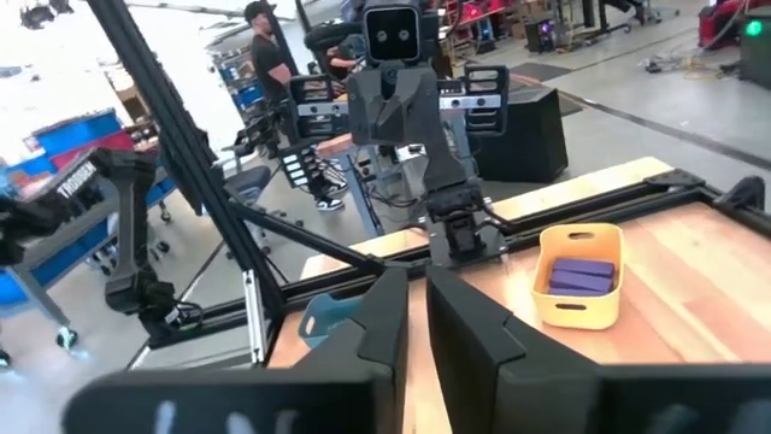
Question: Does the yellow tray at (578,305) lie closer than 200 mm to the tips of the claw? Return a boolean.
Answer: false

